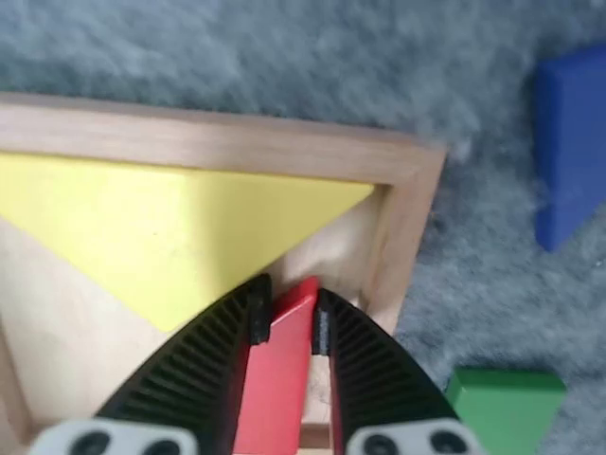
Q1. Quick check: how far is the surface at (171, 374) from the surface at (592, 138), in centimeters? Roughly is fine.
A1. Roughly 10 centimeters.

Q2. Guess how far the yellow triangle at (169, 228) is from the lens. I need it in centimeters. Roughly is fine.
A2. Roughly 10 centimeters.

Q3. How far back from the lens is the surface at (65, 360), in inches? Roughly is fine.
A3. Roughly 5 inches.

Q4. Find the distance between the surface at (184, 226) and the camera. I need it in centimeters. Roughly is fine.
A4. Roughly 10 centimeters.

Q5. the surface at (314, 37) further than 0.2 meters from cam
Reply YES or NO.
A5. NO.

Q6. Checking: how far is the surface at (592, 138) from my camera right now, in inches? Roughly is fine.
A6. Roughly 4 inches.

